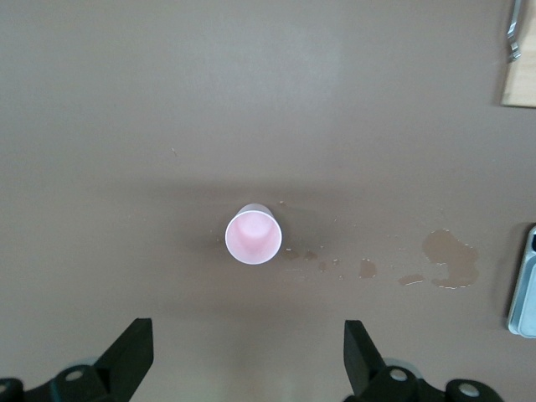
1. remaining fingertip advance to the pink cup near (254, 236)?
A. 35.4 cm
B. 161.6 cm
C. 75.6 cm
A
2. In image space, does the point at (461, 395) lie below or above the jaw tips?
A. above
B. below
B
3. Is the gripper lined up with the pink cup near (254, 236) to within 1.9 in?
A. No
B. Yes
B
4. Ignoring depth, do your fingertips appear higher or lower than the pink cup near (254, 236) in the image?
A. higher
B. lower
B
